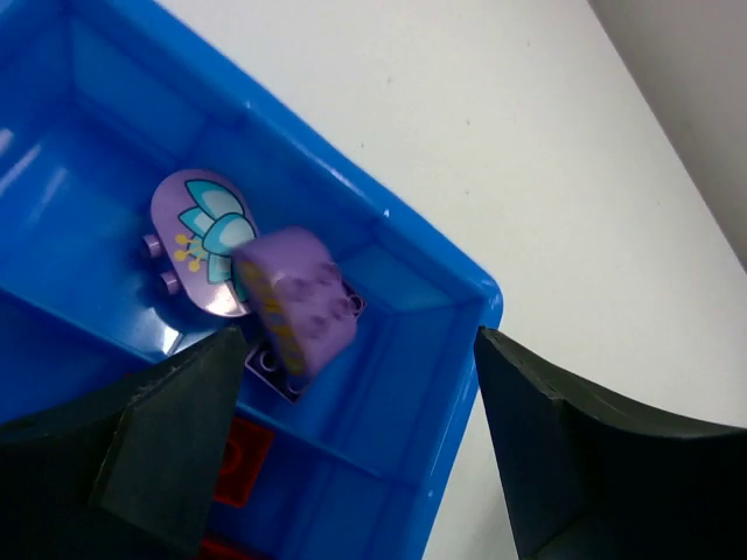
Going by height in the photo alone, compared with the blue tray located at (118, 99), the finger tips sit lower.
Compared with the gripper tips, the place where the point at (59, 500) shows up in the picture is lower.
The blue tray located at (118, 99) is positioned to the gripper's left.
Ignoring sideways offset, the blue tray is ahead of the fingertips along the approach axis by 0.085m.
